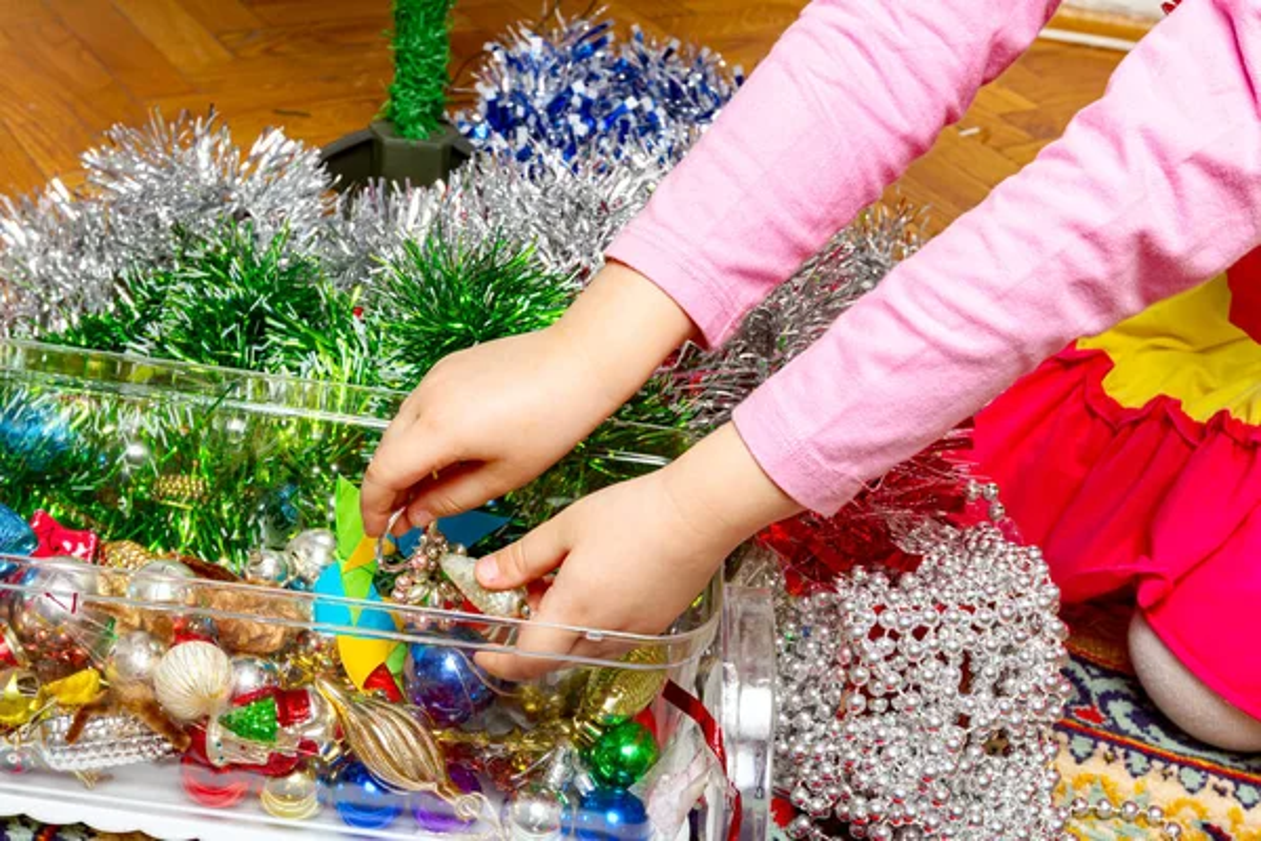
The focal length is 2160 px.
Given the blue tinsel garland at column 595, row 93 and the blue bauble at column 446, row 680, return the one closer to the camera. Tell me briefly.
the blue bauble
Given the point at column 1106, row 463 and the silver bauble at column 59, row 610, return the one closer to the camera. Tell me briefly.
the silver bauble at column 59, row 610
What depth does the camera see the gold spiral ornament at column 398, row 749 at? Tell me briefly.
Somewhere near 1164 mm.
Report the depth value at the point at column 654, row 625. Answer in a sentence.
The point at column 654, row 625 sits about 1145 mm away.
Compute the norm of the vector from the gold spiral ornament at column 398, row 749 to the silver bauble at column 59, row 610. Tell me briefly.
Close to 194 mm.
